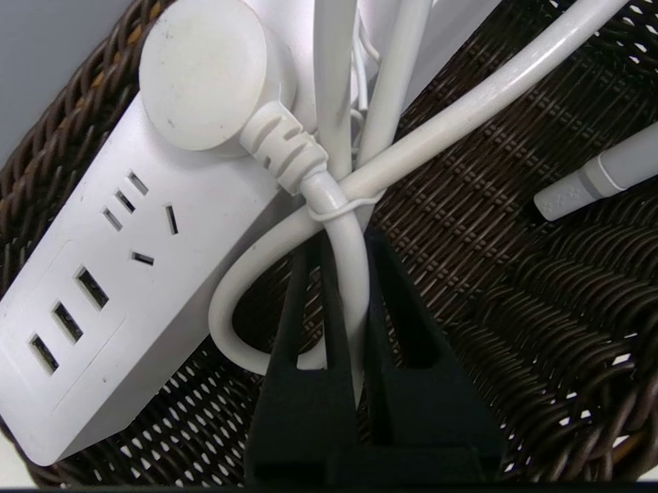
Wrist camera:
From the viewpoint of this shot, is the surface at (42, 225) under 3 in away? No
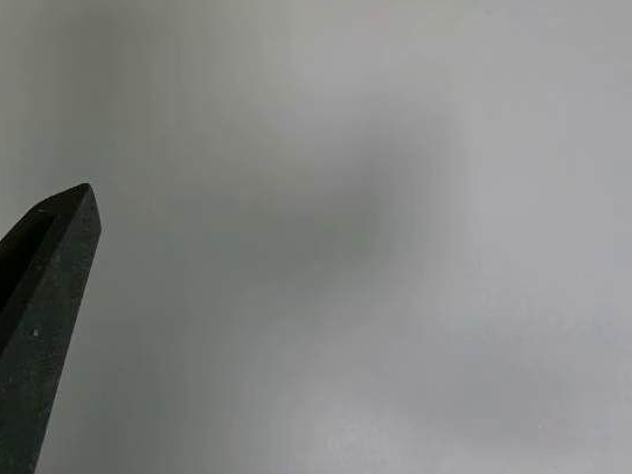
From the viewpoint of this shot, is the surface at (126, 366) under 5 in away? No
